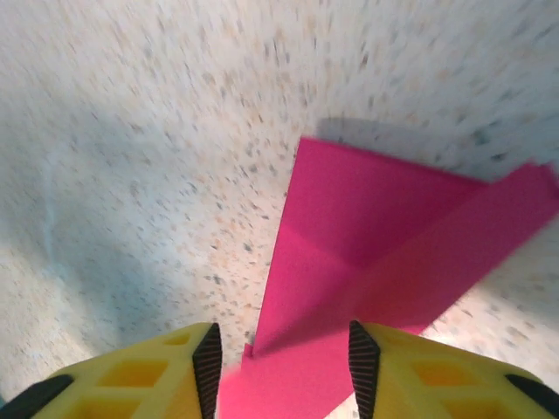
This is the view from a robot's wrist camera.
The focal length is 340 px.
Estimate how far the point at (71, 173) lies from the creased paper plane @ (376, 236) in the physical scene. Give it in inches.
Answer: About 8.0 inches.
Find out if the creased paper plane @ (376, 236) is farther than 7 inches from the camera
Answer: Nope
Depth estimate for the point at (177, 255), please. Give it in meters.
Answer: About 0.179 meters.
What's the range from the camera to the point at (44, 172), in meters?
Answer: The camera is 0.243 meters from the point at (44, 172).
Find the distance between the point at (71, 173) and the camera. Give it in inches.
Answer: It's 8.8 inches away.
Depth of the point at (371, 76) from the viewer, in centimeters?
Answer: The point at (371, 76) sits about 11.5 centimeters away.
